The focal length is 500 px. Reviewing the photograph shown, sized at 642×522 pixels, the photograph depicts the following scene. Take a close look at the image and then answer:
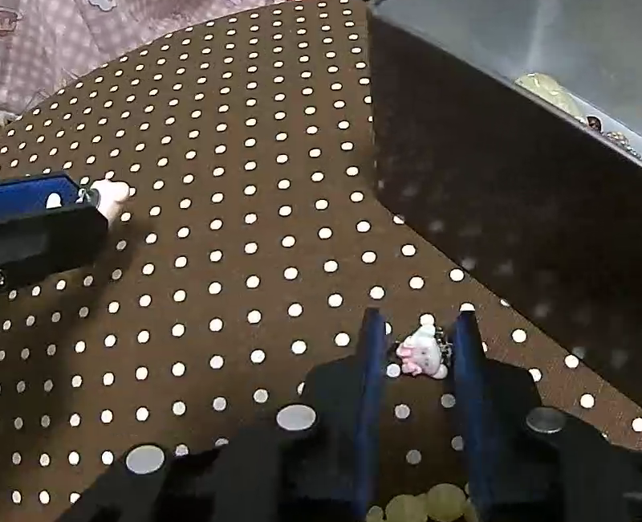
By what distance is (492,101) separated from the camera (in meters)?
0.09

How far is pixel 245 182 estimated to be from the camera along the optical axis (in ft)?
0.56

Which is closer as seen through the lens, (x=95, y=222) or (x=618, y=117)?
(x=95, y=222)

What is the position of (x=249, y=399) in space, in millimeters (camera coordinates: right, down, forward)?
(-20, 37, 129)

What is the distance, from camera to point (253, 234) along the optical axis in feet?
0.52

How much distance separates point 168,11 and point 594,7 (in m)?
0.92

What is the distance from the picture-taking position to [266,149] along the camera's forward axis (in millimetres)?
179

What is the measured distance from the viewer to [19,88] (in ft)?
2.15

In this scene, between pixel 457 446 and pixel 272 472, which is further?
pixel 457 446

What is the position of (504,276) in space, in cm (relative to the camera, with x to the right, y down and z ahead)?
(4.8, 0.5, 12.6)

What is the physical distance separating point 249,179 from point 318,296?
0.05 metres

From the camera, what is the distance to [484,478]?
69 millimetres

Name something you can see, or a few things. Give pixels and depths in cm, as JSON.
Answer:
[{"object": "pink-white charm", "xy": [422, 352], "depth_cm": 12.3}]

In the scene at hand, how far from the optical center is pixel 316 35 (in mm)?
217

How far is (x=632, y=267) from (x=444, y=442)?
6.2 cm

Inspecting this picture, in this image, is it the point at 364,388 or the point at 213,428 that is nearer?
the point at 364,388

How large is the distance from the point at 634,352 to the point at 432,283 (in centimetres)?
6.1

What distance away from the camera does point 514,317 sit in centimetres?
13.1
